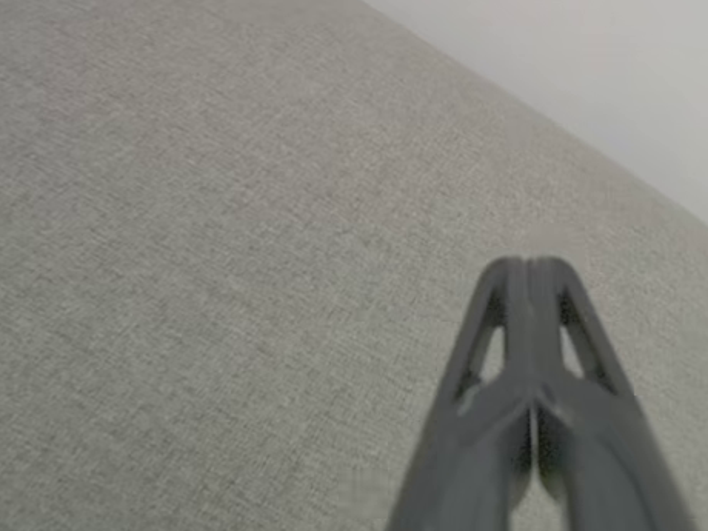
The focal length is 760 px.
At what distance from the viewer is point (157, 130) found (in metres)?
0.297

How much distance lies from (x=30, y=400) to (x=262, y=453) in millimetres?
59

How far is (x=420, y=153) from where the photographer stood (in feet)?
1.152

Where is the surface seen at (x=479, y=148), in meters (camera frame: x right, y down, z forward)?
(0.062, -0.059, 0.376)

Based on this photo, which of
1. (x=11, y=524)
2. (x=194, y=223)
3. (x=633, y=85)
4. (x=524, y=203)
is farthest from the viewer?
(x=633, y=85)

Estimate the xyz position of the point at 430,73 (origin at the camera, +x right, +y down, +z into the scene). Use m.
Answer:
(0.042, -0.108, 0.418)

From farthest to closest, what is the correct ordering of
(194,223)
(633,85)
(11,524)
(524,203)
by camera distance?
(633,85), (524,203), (194,223), (11,524)

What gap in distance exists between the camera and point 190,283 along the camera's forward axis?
0.829 feet

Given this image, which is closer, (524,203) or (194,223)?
(194,223)

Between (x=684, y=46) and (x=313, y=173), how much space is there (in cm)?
39.7

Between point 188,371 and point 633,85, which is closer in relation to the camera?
point 188,371

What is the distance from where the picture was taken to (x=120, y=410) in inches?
8.69

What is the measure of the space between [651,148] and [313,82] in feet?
1.226

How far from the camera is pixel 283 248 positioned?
0.905 feet

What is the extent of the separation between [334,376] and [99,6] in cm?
20.3

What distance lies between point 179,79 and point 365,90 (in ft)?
0.301

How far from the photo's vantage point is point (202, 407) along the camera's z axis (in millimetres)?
228

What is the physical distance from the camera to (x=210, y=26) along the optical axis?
36.7 centimetres

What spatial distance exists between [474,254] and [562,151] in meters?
0.131

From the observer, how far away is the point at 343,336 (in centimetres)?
26.0

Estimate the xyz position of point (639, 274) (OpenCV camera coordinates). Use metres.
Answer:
(0.134, 0.006, 0.342)

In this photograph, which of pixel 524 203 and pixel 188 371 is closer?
pixel 188 371

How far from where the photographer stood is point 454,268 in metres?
0.301
